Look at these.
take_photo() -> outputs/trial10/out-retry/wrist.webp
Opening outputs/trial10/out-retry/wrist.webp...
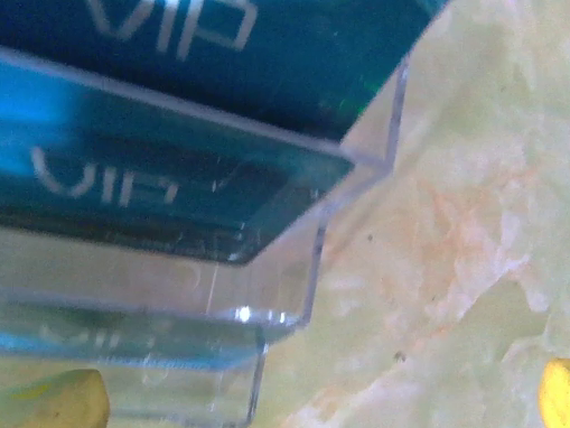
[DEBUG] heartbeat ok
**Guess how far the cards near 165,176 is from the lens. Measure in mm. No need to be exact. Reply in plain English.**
68 mm or so.

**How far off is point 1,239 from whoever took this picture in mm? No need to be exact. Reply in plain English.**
About 110 mm.

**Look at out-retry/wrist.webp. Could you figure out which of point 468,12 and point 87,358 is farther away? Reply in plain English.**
It would be point 468,12.

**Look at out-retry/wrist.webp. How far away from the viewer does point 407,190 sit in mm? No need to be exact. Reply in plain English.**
Maybe 156 mm.

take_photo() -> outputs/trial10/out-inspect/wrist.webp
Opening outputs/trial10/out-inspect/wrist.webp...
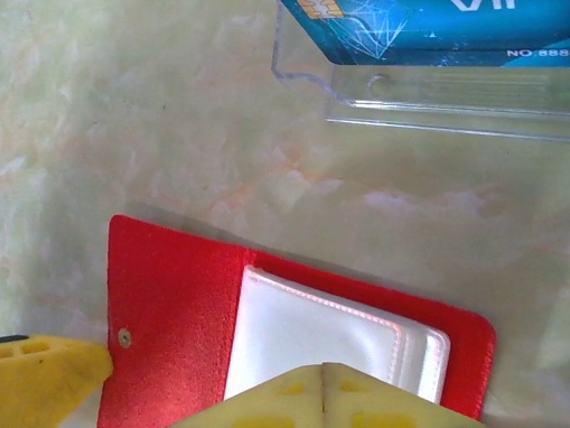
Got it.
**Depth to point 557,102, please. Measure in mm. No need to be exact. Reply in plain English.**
Estimated at 107 mm.

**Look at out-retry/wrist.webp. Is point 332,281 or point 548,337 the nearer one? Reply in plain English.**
point 332,281

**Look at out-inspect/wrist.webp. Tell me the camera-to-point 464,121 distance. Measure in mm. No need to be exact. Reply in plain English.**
Somewhere near 120 mm.

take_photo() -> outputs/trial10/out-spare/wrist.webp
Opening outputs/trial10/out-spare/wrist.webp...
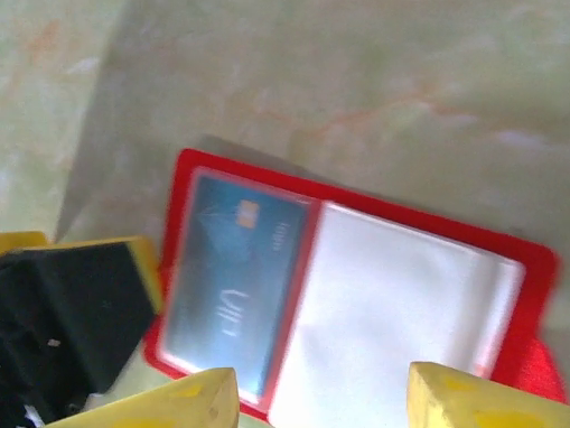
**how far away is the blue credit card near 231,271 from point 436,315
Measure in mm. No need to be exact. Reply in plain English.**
Close to 93 mm.

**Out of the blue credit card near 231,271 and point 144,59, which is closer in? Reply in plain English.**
The closer one is the blue credit card near 231,271.

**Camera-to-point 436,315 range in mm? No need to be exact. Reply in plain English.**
Point 436,315 sits about 152 mm away.

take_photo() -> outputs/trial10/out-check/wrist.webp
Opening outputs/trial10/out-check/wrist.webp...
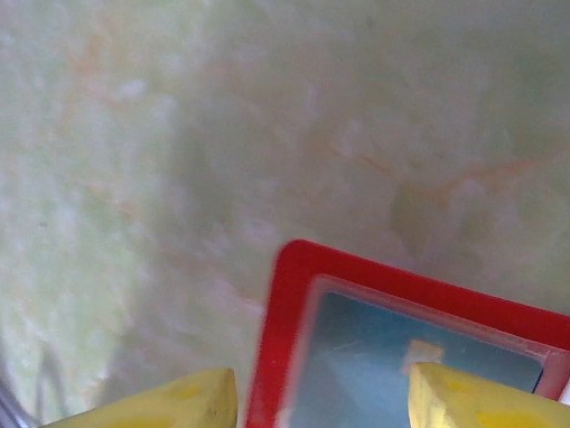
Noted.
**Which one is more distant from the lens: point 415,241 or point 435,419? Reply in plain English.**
It would be point 415,241.

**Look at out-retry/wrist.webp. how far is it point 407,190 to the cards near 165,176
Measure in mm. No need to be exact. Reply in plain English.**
Around 109 mm, point to point.

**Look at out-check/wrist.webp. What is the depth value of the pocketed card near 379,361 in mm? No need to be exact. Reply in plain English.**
Roughly 112 mm.

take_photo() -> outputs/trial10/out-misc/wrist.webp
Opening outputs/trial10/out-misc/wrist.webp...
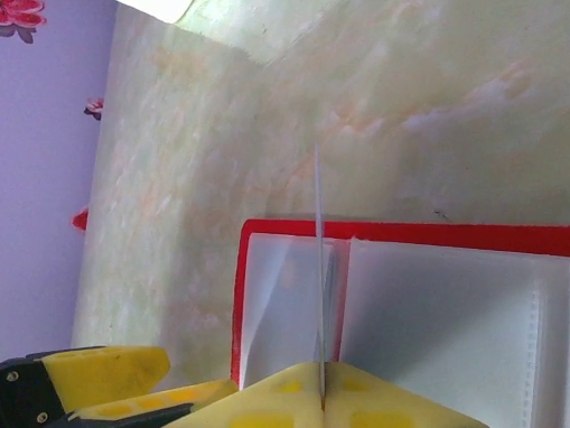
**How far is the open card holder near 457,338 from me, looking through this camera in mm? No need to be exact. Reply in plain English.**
Its depth is about 101 mm.

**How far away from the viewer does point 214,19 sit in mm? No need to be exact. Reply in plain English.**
Point 214,19 sits about 298 mm away.

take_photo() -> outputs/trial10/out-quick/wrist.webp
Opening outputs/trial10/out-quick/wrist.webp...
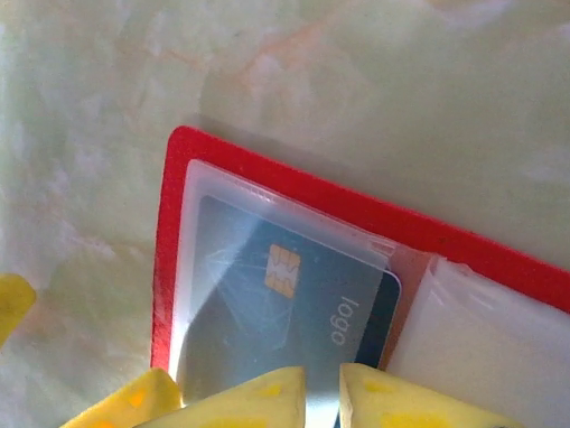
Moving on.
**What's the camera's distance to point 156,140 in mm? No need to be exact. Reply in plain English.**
Close to 129 mm.

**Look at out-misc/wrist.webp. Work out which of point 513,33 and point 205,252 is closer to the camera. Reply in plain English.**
Point 513,33 sits closer.

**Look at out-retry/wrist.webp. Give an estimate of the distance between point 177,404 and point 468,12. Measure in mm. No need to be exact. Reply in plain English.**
Around 185 mm, point to point.

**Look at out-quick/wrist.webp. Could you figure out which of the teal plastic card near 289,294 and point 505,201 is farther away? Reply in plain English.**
That would be the teal plastic card near 289,294.

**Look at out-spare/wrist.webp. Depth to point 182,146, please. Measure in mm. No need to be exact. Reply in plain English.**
Close to 219 mm.

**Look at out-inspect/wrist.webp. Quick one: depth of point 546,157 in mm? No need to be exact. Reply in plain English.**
About 108 mm.

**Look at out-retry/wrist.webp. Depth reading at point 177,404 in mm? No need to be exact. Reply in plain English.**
Maybe 120 mm.

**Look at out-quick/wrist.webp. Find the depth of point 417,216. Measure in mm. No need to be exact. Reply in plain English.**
82 mm, roughly.

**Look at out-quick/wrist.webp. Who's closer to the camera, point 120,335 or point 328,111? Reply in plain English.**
Point 328,111 is closer to the camera.

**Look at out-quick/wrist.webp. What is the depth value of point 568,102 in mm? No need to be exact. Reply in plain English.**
Somewhere near 67 mm.

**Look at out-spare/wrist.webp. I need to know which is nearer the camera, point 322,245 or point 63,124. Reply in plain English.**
I'd say point 322,245.

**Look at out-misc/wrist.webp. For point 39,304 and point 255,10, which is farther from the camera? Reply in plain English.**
Point 39,304, I'd say.

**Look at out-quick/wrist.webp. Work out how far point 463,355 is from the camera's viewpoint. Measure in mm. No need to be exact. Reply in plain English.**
Approximately 78 mm.

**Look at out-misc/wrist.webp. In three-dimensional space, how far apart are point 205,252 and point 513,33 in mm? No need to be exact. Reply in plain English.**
188 mm or so.

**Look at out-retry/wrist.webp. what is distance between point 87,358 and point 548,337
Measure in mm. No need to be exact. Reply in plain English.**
That's roughly 172 mm.

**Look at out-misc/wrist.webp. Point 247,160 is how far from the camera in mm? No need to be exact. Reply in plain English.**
The depth is 224 mm.

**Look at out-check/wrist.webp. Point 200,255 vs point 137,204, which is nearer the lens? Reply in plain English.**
Looks like point 200,255.

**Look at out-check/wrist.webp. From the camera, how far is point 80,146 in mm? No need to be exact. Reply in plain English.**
254 mm, roughly.

